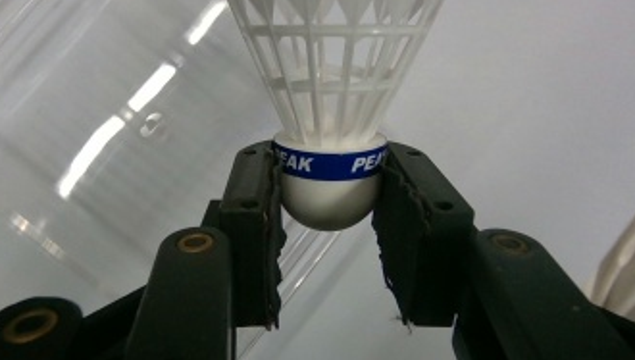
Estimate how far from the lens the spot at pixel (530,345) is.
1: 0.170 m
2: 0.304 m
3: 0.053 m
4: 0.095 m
3
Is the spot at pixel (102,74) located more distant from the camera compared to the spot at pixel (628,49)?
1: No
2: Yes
1
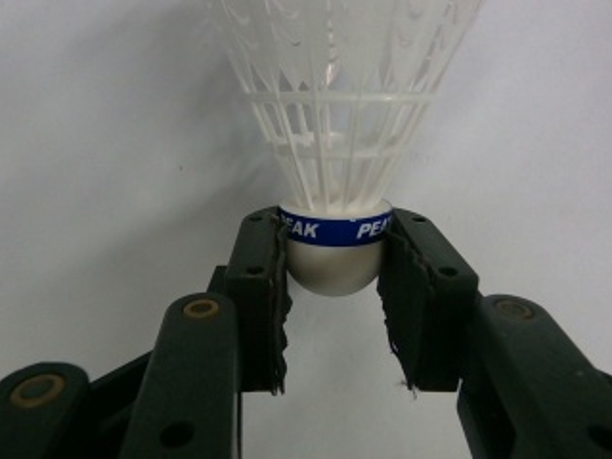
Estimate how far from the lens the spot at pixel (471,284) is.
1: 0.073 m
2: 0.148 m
1
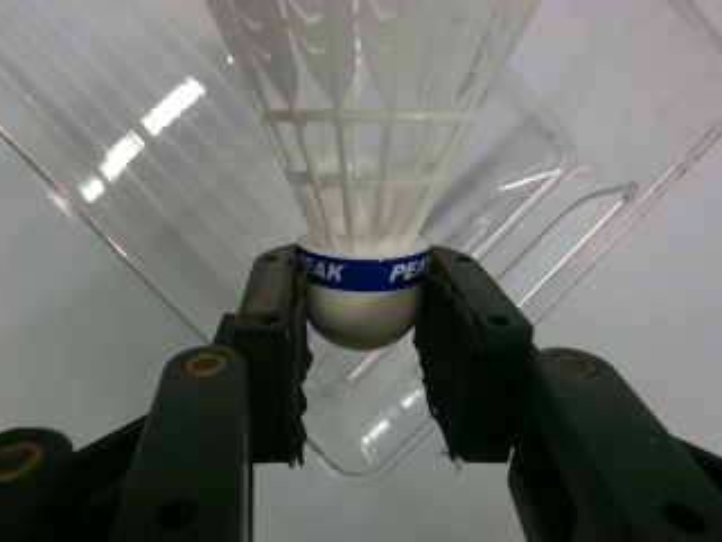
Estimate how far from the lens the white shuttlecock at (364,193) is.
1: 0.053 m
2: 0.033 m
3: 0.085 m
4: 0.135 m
3
